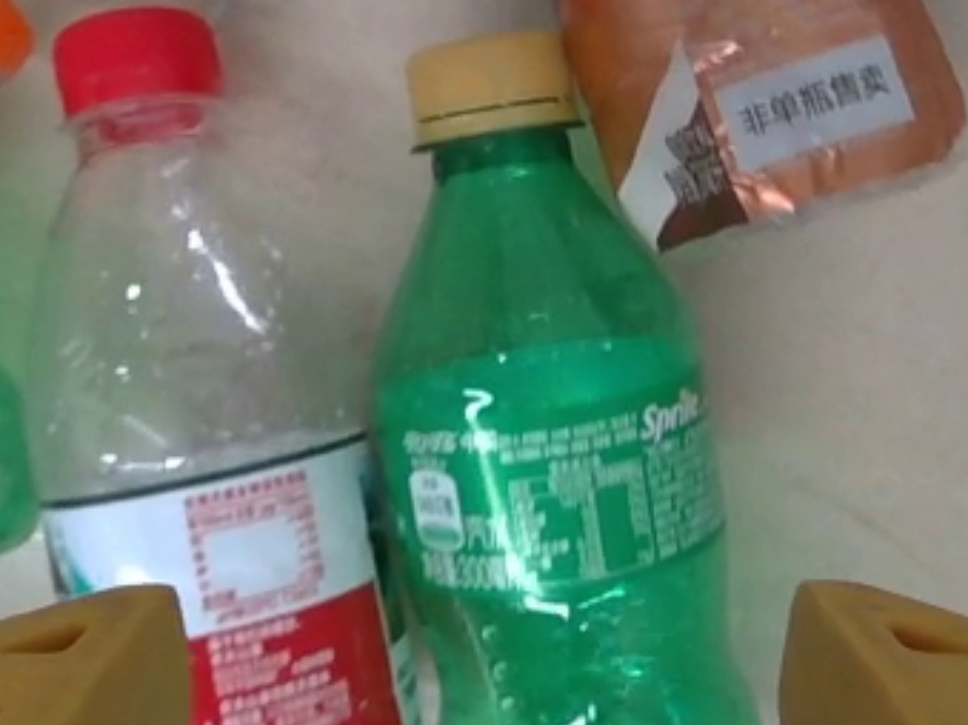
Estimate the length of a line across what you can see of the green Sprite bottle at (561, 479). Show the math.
Physical size ≈ 6.0 cm
Opposite edges: (383, 508), (715, 454)
Size in pixels = sqrt((715 - 383)^2 + (508 - 454)^2) = 336 px
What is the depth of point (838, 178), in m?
0.17
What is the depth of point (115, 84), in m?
0.21
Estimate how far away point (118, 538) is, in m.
0.19
